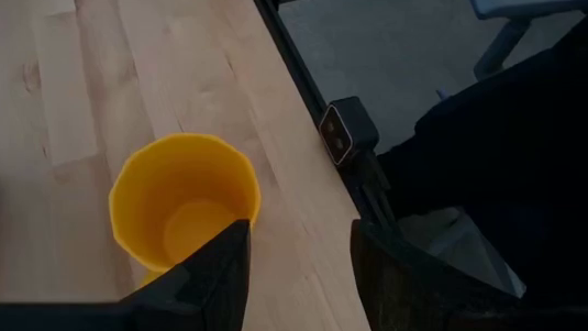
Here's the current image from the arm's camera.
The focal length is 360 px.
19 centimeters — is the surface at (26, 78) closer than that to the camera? no
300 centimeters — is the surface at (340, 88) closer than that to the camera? yes
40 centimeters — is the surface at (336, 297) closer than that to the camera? yes
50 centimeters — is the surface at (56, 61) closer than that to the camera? yes
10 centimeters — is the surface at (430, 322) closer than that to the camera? yes
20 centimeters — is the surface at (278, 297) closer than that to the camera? no
